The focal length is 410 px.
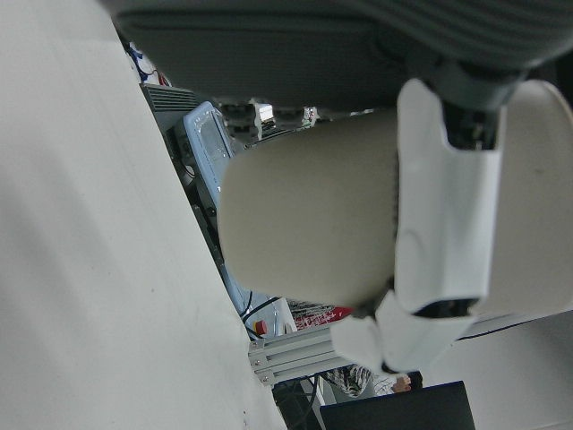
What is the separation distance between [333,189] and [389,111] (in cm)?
2.6

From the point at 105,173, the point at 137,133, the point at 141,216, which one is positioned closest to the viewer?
the point at 105,173

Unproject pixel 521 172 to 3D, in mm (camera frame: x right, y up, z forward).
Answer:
(52, 9, 92)

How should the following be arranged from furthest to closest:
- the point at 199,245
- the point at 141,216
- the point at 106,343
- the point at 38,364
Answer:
the point at 199,245
the point at 141,216
the point at 106,343
the point at 38,364

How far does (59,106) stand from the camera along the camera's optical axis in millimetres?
349

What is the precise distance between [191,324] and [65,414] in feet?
0.687

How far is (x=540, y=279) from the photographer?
0.096 metres

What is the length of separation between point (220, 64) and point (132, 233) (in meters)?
0.353

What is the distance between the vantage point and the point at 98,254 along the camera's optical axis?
34.3cm

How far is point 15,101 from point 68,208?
0.085 meters

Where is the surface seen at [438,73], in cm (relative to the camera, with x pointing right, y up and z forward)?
(2.6, 2.4, 7.0)

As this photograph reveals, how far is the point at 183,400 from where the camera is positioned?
0.404 metres

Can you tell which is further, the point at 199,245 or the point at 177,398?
the point at 199,245

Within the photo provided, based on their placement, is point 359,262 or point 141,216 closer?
point 359,262

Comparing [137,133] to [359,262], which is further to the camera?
[137,133]

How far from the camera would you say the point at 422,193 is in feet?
0.253

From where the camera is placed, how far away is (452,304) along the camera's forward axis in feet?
0.273

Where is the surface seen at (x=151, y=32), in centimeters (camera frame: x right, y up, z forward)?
(-2.5, 3.3, 7.6)

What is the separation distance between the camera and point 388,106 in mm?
99

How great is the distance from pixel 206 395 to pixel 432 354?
0.414m

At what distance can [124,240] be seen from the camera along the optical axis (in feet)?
1.269

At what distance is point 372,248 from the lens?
0.104 meters

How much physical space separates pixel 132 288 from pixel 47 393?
0.427 feet
